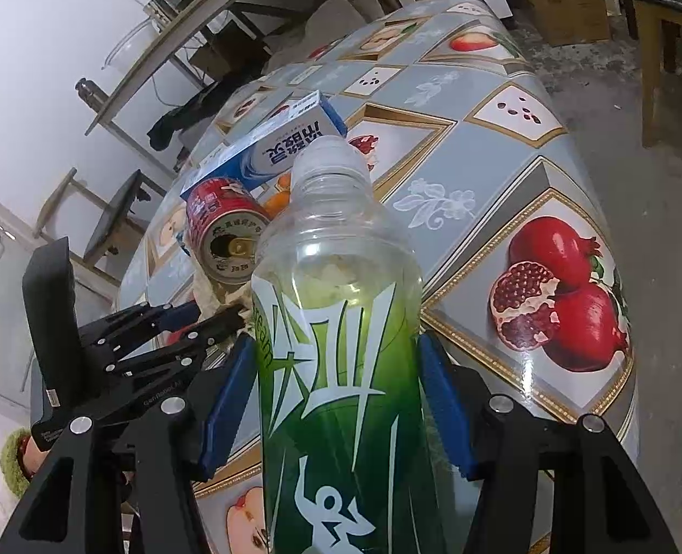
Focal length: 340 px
Q1. quick q: point column 554, row 305 farther from cam than point column 158, row 438? Answer yes or no.
A1. yes

Q2. What distance separates point column 71, row 324 from the camera? Round it.
A2. 5 inches

Q3. How far is point column 148, row 24 from me, looking through this camera? Round it.
A3. 31 inches

Q4. Looking at this photo, is point column 318, row 534 or point column 94, row 389 farther from where the picture was taken?
A4. point column 94, row 389

Q5. Depth reading at point column 531, row 165? Round it.
A5. 7 inches

Q6. How far apart, point to point, are point column 94, row 389 and point column 148, row 24? Round it.
A6. 51 inches

